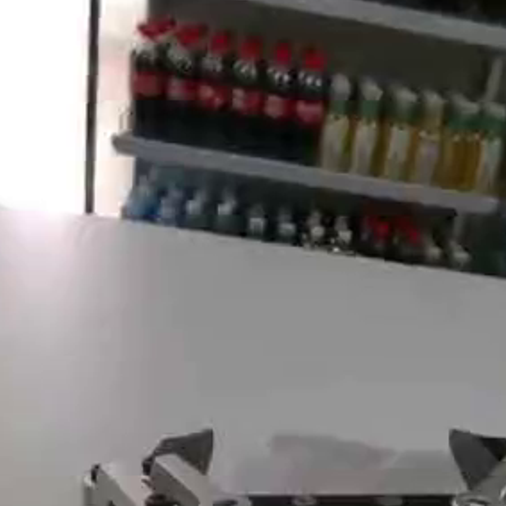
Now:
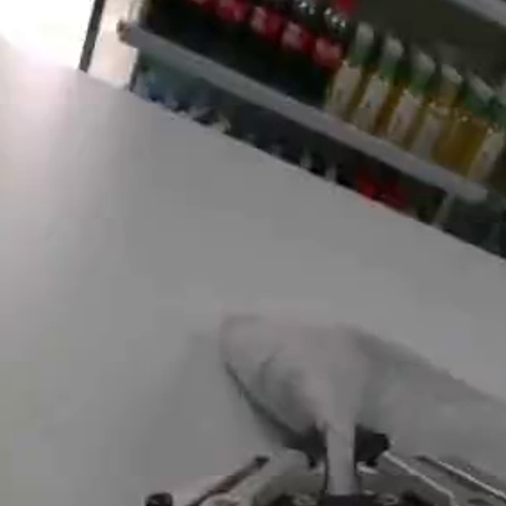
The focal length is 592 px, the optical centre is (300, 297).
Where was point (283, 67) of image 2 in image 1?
[272, 136]
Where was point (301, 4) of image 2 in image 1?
[275, 75]
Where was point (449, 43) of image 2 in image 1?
[424, 71]
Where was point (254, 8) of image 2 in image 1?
[232, 90]
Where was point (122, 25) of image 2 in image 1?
[116, 139]
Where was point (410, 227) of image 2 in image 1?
[430, 279]
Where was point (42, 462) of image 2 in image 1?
out of view
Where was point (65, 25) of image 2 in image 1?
[63, 145]
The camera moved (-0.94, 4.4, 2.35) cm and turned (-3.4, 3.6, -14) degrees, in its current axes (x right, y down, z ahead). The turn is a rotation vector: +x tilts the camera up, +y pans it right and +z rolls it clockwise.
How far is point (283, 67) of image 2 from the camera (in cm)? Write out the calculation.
Same point in image 1: (272, 136)
Lens distortion: small
With the camera's turn undone = (272, 136) rotated by (3.4, -3.6, 14) degrees = (279, 91)
Disparity in y = 91 - 67 = 24 px
Pixels from centre = 91 - 297 = -206 px
Depth = (focal length * move down - pixels from centre * move ahead) / disparity = (592 * 4.4 - (-206) * 2.35) / 24 = (2604.8 - (-484.1)) / 24 = 3088.9 / 24 = 128.7 cm
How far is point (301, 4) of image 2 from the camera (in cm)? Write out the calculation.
Same point in image 1: (275, 75)
Lens distortion: small
With the camera's turn undone = (275, 75) rotated by (3.4, -3.6, 14) degrees = (297, 30)
Disparity in y = 30 - 4 = 26 px
Pixels from centre = 30 - 297 = -267 px
Depth = (focal length * move down - pixels from centre * move ahead) / disparity = (592 * 4.4 - (-267) * 2.35) / 26 = (2604.8 - (-627.45)) / 26 = 3232.25 / 26 = 124.3 cm
